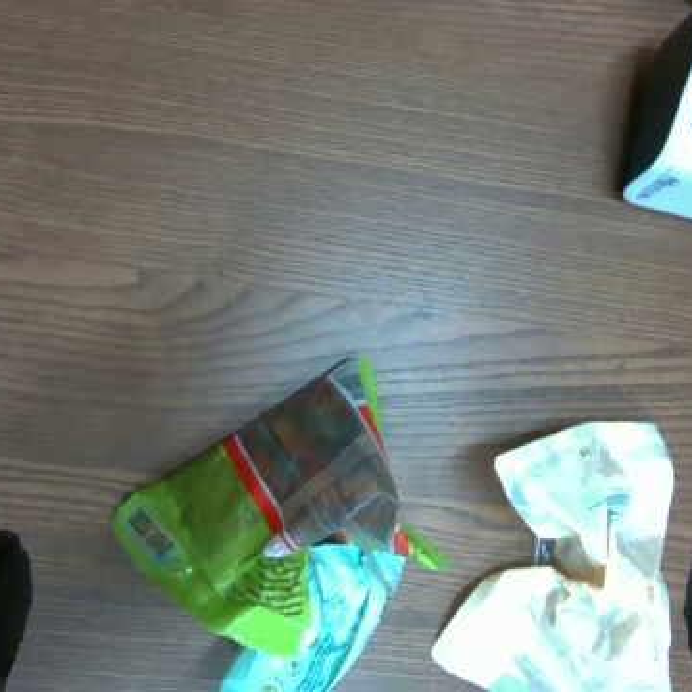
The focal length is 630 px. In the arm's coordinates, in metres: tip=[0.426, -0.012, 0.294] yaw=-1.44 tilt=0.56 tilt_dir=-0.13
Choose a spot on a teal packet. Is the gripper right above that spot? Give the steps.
Teal packet: pixel (352, 575)
Spot straight below the gripper: (271, 445)
Gap right in the picture ≈ 0.044 m
Gap up in the picture ≈ -0.069 m
Picture right, in the arm's axes = (cos(yaw), sin(yaw)) = (cos(-1.44), sin(-1.44)) = (0.130, -0.991)
Picture up, in the arm's axes = (-sin(yaw), cos(yaw)) = (0.991, 0.130)
Move = gap right · picture right + gap up · picture up = 0.044 · (0.130, -0.991) + (-0.069) · (0.991, 0.130) = (-0.063, -0.053) m
Target = tip + move = (0.426, -0.012) + (-0.063, -0.053) = (0.363, -0.065) m
Distance to move = √((-0.063)² + (-0.053)²) = 0.082 m
Lined up (within 0.02 m)? 0.082 ≥ 0.02, so no
